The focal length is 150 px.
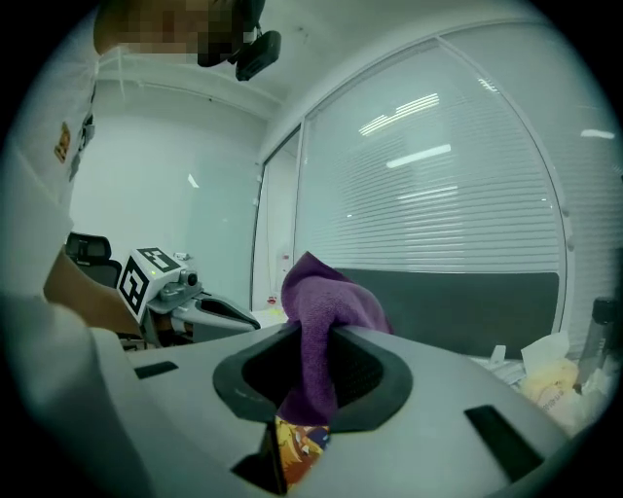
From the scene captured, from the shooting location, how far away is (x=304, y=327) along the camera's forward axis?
9.6 cm

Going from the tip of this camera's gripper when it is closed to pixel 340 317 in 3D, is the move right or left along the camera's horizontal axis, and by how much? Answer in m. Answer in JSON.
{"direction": "right", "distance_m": 0.026}

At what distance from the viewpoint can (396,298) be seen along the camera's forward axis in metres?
0.448

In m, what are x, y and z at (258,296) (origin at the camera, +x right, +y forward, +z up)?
(-0.733, 1.836, -0.625)

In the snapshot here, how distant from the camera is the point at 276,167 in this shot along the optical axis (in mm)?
1701

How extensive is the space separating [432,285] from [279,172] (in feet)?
6.027

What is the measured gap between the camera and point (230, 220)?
1.666m

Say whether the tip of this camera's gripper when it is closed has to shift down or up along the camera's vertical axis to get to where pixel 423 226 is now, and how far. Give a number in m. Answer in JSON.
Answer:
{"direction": "up", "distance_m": 0.131}

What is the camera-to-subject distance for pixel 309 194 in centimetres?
93.8

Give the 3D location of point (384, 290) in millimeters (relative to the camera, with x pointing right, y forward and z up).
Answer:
(251, 486, -147)

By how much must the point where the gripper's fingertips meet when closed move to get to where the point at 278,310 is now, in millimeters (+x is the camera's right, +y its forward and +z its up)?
(-162, 567, -247)

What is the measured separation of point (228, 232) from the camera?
164.9 cm

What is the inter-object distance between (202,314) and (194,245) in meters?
1.775

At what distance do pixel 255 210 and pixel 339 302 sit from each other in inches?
79.20

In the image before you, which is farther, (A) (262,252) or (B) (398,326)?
(A) (262,252)

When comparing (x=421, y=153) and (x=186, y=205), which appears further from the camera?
(x=186, y=205)

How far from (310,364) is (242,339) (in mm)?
48

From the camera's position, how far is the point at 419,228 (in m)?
0.438

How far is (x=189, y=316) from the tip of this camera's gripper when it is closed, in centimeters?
13.1

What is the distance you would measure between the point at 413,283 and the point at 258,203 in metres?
1.970

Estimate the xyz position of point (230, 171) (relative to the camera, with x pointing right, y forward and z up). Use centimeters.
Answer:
(-110.2, 165.7, 102.6)

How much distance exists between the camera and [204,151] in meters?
1.438

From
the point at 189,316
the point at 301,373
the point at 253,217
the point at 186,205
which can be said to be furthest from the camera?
the point at 253,217

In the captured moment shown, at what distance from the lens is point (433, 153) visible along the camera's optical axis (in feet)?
1.296

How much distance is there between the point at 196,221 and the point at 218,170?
0.716 m

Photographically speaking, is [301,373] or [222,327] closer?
[301,373]

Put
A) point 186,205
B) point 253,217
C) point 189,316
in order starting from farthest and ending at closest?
point 253,217 → point 186,205 → point 189,316
